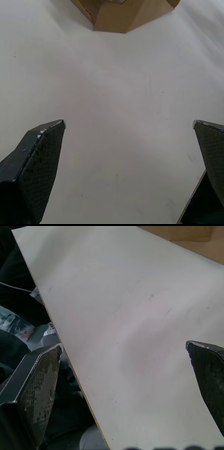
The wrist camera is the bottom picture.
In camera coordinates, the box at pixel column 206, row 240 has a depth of 17.7 centimetres.
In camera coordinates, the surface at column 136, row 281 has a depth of 21.7 centimetres.
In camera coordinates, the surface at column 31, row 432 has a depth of 6.5 centimetres.
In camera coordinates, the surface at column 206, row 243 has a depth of 17.9 centimetres.
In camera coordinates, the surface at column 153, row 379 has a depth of 16.2 centimetres.
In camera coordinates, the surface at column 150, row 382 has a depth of 16.2 centimetres.
